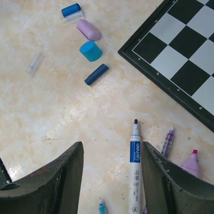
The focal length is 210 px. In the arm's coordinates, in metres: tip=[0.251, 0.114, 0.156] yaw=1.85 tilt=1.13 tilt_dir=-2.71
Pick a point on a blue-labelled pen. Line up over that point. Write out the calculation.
Blue-labelled pen: pixel (135, 180)
Where the gripper would land: (145, 157)
Offset right in the picture: about -0.013 m
Offset up in the picture: about -0.030 m
Picture right, in the arm's axes = (cos(yaw), sin(yaw)) = (cos(1.85), sin(1.85)) = (-0.276, 0.961)
Picture up, in the arm's axes = (-sin(yaw), cos(yaw)) = (-0.961, -0.276)
Move = offset right * picture right + offset up * picture up = -0.013 * (-0.276, 0.961) + (-0.030) * (-0.961, -0.276) = (0.032, -0.004) m
Target = tip + move = (0.251, 0.114) + (0.032, -0.004) = (0.283, 0.110) m
Distance to move = sqrt(0.032^2 + (-0.004)^2) = 0.032 m
Lined up already (within 0.02 m)? 0.032 >= 0.02, so no
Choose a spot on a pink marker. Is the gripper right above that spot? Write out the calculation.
Pink marker: pixel (190, 162)
Where the gripper would land: (145, 157)
Offset right in the picture: about 0.057 m
Offset up in the picture: about -0.008 m
Picture right, in the arm's axes = (cos(yaw), sin(yaw)) = (cos(1.85), sin(1.85)) = (-0.276, 0.961)
Picture up, in the arm's axes = (-sin(yaw), cos(yaw)) = (-0.961, -0.276)
Move = offset right * picture right + offset up * picture up = 0.057 * (-0.276, 0.961) + (-0.008) * (-0.961, -0.276) = (-0.008, 0.057) m
Target = tip + move = (0.251, 0.114) + (-0.008, 0.057) = (0.243, 0.171) m
Distance to move = sqrt((-0.008)^2 + 0.057^2) = 0.058 m
Lined up (within 0.02 m)? 0.058 >= 0.02, so no
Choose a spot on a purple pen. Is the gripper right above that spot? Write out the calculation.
Purple pen: pixel (168, 140)
Where the gripper would land: (145, 157)
Offset right in the picture: about 0.031 m
Offset up in the picture: about 0.020 m
Picture right, in the arm's axes = (cos(yaw), sin(yaw)) = (cos(1.85), sin(1.85)) = (-0.276, 0.961)
Picture up, in the arm's axes = (-sin(yaw), cos(yaw)) = (-0.961, -0.276)
Move = offset right * picture right + offset up * picture up = 0.031 * (-0.276, 0.961) + 0.020 * (-0.961, -0.276) = (-0.028, 0.024) m
Target = tip + move = (0.251, 0.114) + (-0.028, 0.024) = (0.223, 0.138) m
Distance to move = sqrt((-0.028)^2 + 0.024^2) = 0.037 m
Lined up (within 0.02 m)? 0.037 >= 0.02, so no
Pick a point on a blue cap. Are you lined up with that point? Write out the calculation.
Blue cap: pixel (70, 9)
Where the gripper would land: (145, 157)
Offset right in the picture: about -0.121 m
Offset up in the picture: about 0.249 m
Picture right, in the arm's axes = (cos(yaw), sin(yaw)) = (cos(1.85), sin(1.85)) = (-0.276, 0.961)
Picture up, in the arm's axes = (-sin(yaw), cos(yaw)) = (-0.961, -0.276)
Move = offset right * picture right + offset up * picture up = -0.121 * (-0.276, 0.961) + 0.249 * (-0.961, -0.276) = (-0.206, -0.185) m
Target = tip + move = (0.251, 0.114) + (-0.206, -0.185) = (0.045, -0.071) m
Distance to move = sqrt((-0.206)^2 + (-0.185)^2) = 0.277 m
Lined up (within 0.02 m)? 0.277 >= 0.02, so no
